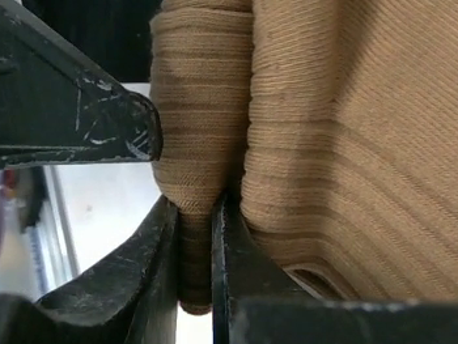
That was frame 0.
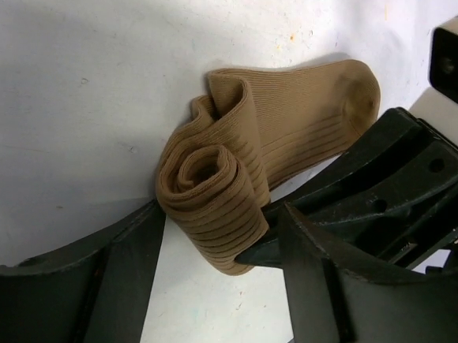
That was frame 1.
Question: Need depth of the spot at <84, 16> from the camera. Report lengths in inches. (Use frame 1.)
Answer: 4.0 in

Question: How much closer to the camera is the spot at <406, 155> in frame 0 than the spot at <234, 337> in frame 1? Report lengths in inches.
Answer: 6.2 in

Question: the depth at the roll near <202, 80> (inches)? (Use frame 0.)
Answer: 4.9 in

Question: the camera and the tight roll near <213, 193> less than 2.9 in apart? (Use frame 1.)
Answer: no

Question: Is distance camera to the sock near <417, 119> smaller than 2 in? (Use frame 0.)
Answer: no

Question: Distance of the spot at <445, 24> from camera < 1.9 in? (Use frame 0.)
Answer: no

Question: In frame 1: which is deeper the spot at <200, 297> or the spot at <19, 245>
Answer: the spot at <200, 297>

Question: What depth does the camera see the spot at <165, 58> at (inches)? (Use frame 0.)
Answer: 5.0 in

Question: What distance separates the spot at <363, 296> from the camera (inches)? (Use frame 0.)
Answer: 4.7 in

